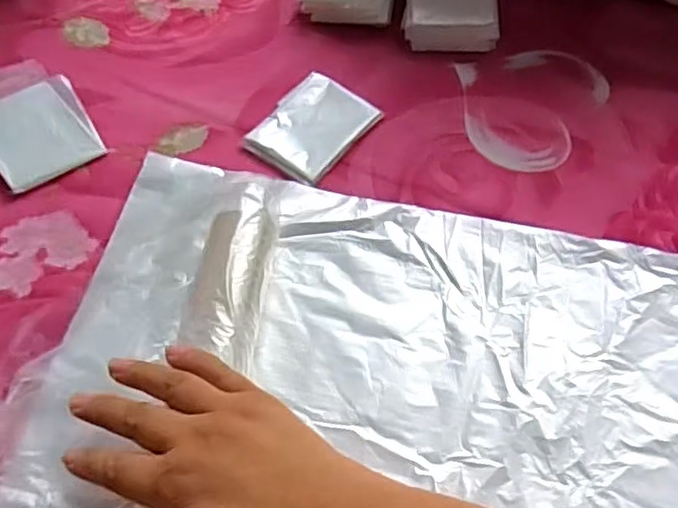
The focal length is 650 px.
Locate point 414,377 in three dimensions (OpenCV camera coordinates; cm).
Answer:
(4.4, 7.1, 37.9)

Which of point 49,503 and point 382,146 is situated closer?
point 49,503

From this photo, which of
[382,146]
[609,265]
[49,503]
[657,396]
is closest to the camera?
[49,503]

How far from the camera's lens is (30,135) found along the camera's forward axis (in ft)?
1.52

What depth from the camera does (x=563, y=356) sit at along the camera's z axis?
1.249 feet

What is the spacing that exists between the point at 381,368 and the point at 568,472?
0.12m

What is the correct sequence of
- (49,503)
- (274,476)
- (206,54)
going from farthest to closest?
(206,54) > (49,503) > (274,476)

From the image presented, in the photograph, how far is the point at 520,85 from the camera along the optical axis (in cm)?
49.0

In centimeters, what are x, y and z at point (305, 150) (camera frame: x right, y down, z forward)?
(-2.3, -7.2, 45.3)

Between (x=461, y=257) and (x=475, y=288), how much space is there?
23 mm

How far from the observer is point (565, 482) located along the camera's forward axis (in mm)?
346

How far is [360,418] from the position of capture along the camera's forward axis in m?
0.37

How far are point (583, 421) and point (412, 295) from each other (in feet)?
0.40

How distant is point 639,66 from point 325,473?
0.39m

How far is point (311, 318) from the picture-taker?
398 mm

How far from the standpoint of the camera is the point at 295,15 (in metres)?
0.53

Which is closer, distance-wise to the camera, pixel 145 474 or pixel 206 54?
pixel 145 474

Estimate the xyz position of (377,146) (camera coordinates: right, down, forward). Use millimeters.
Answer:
(28, -78, 467)

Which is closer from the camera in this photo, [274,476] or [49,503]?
[274,476]

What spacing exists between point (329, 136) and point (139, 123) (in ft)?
0.46

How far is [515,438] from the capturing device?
0.36m

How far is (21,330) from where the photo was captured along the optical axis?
0.39m

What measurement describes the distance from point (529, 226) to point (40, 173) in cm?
32.9
